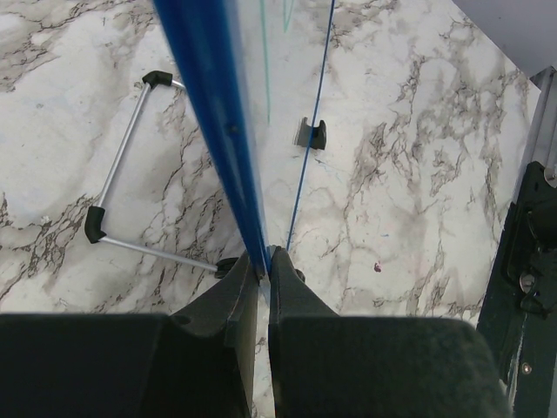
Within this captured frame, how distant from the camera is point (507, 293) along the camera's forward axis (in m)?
0.40

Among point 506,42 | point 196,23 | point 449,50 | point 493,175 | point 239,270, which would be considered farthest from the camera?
point 506,42

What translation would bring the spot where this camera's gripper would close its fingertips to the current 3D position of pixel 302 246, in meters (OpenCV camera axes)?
(0.026, 0.011, 0.161)

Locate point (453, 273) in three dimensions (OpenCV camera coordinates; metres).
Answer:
(0.191, 0.067, 0.374)

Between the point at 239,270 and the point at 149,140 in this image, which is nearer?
the point at 239,270

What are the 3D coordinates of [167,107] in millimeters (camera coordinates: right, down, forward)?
(-98, -91, 293)

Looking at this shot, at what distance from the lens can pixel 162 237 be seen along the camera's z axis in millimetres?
265

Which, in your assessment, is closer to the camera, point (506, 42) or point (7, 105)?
point (7, 105)

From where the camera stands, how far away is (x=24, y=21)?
265mm

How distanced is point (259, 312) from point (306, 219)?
0.672 feet

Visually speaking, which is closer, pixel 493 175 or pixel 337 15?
pixel 337 15

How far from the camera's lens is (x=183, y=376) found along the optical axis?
44 millimetres

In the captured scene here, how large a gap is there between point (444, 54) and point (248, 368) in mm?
522

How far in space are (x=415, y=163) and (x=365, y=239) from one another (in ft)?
0.41

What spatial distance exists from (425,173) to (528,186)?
183 mm

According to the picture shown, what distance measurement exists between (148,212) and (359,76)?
0.28 metres

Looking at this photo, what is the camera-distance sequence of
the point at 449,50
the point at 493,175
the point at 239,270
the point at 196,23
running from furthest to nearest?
the point at 449,50 → the point at 493,175 → the point at 239,270 → the point at 196,23

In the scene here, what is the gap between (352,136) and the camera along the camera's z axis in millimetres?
367

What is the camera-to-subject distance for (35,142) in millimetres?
246

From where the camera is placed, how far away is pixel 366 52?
411mm

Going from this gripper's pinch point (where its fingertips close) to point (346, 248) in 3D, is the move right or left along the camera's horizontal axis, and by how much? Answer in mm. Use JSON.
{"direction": "right", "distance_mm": 70}

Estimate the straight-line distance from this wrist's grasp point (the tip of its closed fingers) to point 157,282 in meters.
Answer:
0.14

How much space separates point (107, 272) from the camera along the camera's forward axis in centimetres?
24.4

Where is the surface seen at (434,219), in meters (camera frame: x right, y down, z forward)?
(0.173, 0.006, 0.384)

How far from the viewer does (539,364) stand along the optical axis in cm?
38.6

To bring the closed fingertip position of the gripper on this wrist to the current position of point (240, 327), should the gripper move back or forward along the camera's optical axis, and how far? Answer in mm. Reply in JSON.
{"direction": "back", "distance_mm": 76}

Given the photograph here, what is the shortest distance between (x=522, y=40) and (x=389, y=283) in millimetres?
498
